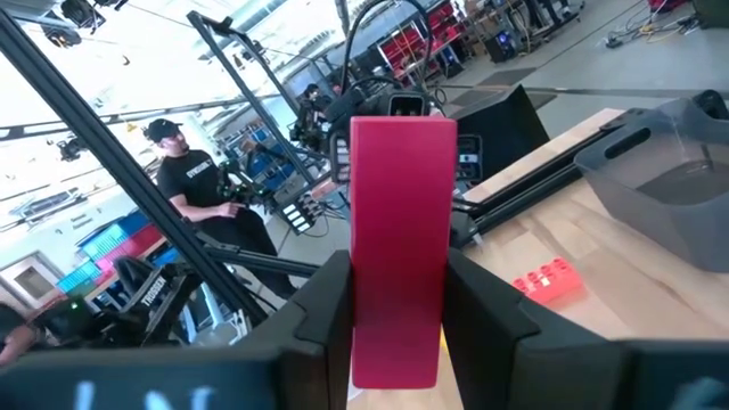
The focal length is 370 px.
will need to grip the red block at pixel x=403, y=146, how wide is it
A rough figure will do. About 2 cm across.
How far is the red block at pixel x=403, y=146 from where the picture was taken? A rough figure will do. That's 8 cm.
